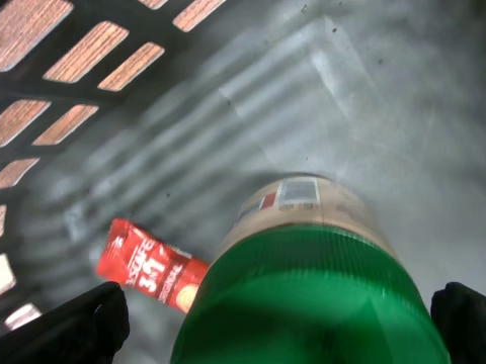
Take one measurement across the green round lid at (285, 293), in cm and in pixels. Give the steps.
Physical span ≈ 5.2 cm
Edges: (198, 293), (418, 295)
Apparent span = √((418 - 198)² + (295 - 293)²) = 220 px
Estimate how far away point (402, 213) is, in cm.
15.0
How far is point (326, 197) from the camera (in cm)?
11.4
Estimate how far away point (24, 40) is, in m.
0.08
